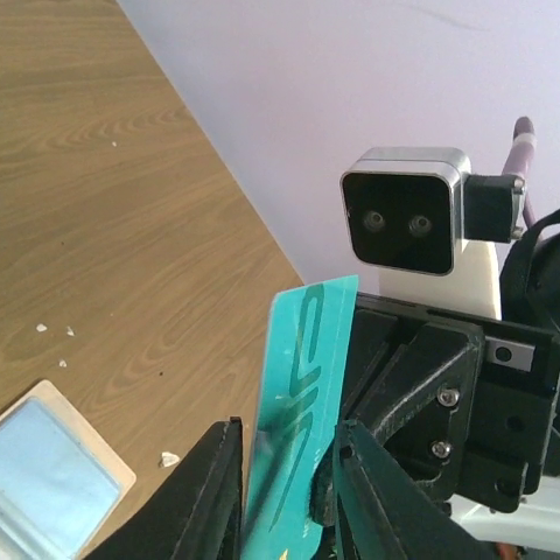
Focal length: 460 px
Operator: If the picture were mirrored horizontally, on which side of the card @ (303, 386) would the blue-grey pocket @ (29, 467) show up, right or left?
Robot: right
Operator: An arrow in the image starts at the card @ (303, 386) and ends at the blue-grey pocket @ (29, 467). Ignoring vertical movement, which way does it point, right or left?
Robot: left
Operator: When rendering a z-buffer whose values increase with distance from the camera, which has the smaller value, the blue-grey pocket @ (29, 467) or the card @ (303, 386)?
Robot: the card
